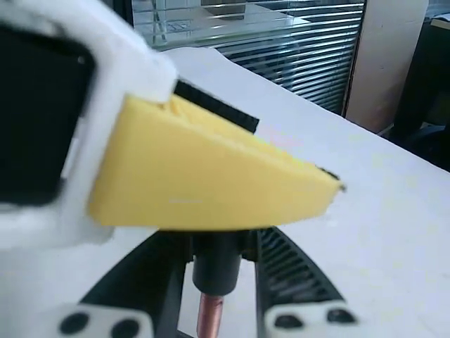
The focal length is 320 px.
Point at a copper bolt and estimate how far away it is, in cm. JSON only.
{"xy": [209, 317], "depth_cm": 14.2}
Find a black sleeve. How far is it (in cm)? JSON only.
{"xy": [216, 270], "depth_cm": 12.4}
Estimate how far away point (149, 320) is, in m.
0.07
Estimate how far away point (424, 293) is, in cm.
27.6
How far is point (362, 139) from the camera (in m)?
0.47
